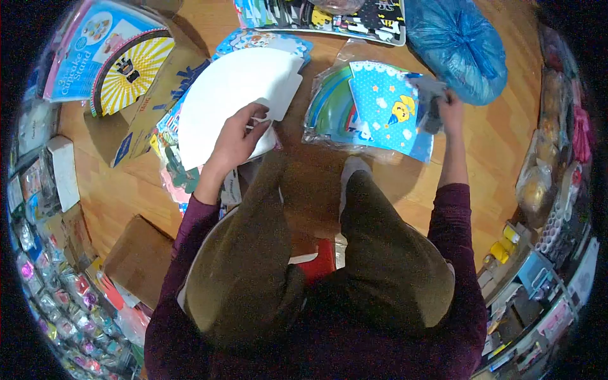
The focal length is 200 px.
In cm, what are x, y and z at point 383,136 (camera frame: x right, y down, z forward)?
(20.0, -14.7, 46.8)

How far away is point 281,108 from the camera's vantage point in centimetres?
38.7

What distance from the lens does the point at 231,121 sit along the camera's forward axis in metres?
0.28

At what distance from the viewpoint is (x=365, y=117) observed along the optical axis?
1.460 feet

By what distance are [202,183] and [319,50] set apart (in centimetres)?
40.8

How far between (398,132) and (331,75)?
22.9 cm

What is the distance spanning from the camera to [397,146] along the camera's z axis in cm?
48.0

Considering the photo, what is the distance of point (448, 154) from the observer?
12.61 inches

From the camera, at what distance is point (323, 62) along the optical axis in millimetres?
404

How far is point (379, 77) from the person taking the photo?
0.40m

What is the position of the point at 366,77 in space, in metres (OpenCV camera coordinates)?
(0.144, -0.281, 0.396)

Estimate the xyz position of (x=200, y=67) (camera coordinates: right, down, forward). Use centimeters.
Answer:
(-28.0, -33.0, 37.8)

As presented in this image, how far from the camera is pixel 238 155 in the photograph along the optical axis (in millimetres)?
285

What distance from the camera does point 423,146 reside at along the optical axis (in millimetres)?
473
